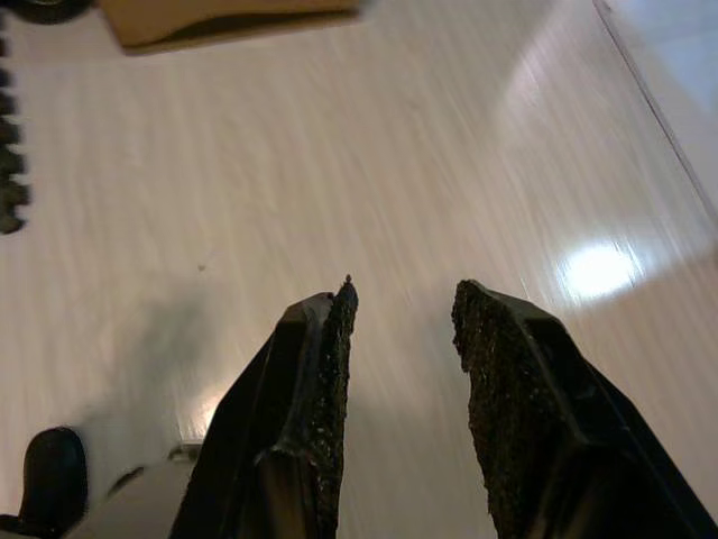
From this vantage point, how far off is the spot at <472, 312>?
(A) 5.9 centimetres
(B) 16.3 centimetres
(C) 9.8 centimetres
(C) 9.8 centimetres
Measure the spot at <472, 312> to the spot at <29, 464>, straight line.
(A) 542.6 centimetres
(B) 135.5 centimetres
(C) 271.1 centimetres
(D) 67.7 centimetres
(D) 67.7 centimetres
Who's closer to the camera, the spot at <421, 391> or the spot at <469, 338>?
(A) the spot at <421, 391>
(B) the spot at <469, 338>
(B) the spot at <469, 338>
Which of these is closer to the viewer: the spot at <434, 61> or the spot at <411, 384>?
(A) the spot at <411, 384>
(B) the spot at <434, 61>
(A) the spot at <411, 384>
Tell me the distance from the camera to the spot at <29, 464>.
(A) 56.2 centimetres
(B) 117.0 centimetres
(A) 56.2 centimetres
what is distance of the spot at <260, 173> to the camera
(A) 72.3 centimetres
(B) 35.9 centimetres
(A) 72.3 centimetres
